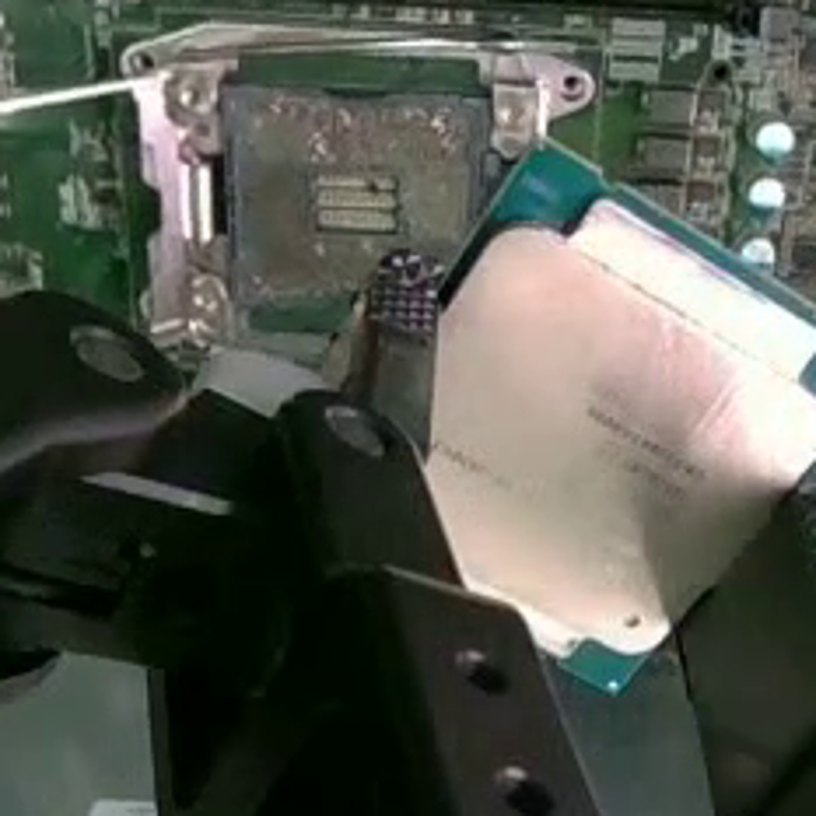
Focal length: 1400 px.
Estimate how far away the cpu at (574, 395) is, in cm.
15.4
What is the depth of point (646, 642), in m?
0.159
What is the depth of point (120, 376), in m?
0.105
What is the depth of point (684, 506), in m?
0.149
